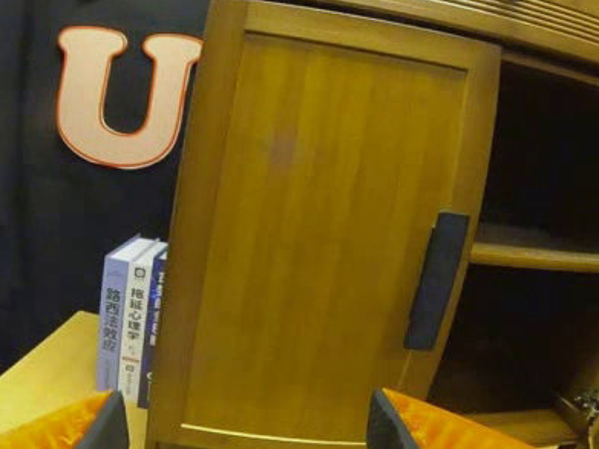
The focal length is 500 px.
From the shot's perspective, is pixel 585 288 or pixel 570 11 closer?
pixel 570 11

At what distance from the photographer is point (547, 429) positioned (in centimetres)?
57.7

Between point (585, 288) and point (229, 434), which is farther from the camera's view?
point (585, 288)

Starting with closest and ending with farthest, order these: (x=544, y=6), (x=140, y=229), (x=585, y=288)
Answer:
(x=544, y=6) < (x=585, y=288) < (x=140, y=229)

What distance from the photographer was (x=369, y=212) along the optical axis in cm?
45.1

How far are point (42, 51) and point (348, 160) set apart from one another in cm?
86.1

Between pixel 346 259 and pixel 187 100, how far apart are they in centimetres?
66.1

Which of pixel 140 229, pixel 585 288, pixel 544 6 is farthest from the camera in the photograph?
pixel 140 229

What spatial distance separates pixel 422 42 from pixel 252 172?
0.211 m

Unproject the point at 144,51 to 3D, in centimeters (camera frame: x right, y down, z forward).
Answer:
(-32.5, -41.0, 93.4)

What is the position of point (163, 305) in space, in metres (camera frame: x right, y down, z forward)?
(-0.130, 0.092, 0.458)

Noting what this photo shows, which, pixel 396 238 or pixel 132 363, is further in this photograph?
pixel 132 363

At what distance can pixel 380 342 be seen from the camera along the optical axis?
482 mm

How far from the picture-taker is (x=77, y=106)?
3.132 feet

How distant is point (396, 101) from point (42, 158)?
0.866 m

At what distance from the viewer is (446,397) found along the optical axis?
2.241ft

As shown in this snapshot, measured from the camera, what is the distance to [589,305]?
630 millimetres

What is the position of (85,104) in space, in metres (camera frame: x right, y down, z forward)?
(-0.463, -0.285, 0.955)

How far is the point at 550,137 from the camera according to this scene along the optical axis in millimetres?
781

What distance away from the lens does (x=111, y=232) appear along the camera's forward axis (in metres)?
1.037

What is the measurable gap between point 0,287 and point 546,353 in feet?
3.852

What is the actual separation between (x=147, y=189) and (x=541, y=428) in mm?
899

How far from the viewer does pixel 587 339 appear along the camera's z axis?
2.007 ft
